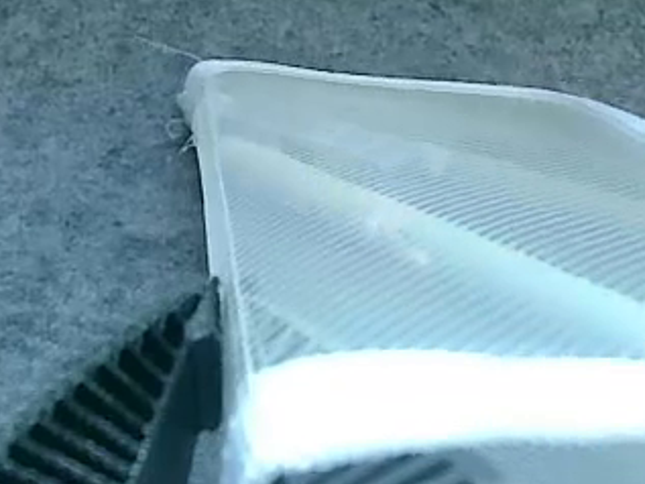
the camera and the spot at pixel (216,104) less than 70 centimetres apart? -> yes
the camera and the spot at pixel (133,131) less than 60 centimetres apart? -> yes
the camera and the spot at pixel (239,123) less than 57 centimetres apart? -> yes
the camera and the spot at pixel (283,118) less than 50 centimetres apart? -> yes
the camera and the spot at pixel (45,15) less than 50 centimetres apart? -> yes
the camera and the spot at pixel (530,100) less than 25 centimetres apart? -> no
